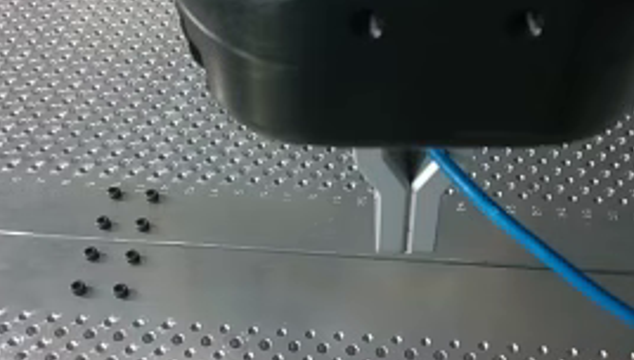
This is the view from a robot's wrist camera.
Q: Find which of pixel (126,278) and pixel (5,43) lies farther from the camera.
A: pixel (5,43)
Q: Report the depth value at pixel (57,176). Give it in centimetres. Digits only.
A: 60.0
Q: Is the gap between the camera and pixel (334,242) smaller than 90 cm? (Y/N)
A: Y
Q: Can you estimate how far pixel (308,301) is from pixel (57,176) (centimetres)? Digits only.
A: 24.0
Q: Which is closer to the camera if you compare pixel (39,100) and pixel (308,301)?
A: pixel (308,301)
Q: Calculate the distance from pixel (5,43) to pixel (39,100). Give it in centimetres. Digits only.
A: 9.7
Q: I want to know how far pixel (568,188) is from pixel (126,278). Give it in centimetres. Digits only.
A: 35.5
